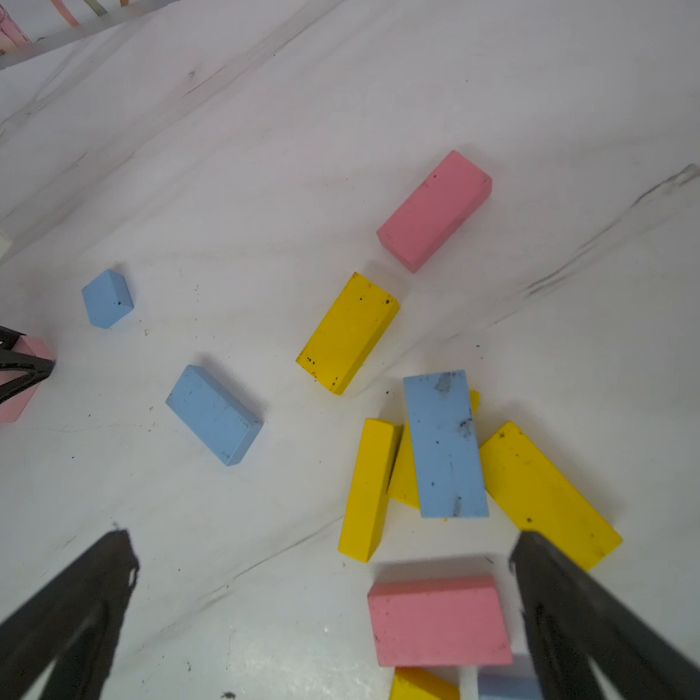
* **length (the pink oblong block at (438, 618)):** 5.9 centimeters
